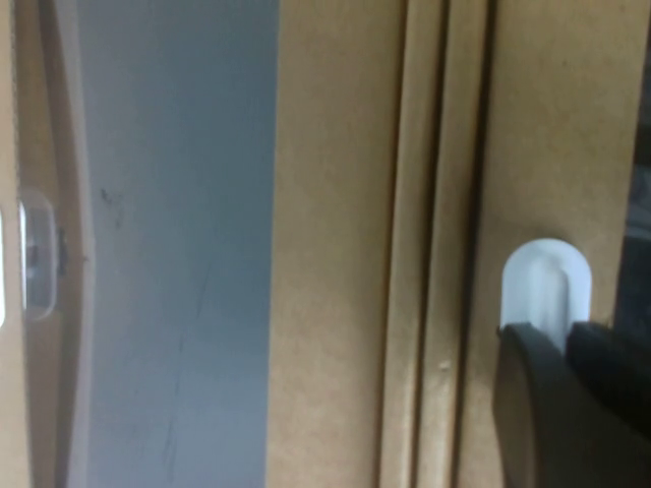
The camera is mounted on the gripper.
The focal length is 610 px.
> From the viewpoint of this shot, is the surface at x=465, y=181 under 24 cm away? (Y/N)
Y
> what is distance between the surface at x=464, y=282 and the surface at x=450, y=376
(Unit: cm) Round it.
2 cm
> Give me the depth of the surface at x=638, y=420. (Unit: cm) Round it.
8 cm or so.
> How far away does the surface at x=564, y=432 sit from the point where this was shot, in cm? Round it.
7 cm, roughly.
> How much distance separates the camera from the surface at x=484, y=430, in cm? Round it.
Somewhere near 13 cm.
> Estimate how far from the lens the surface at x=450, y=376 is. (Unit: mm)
Looks like 127 mm.
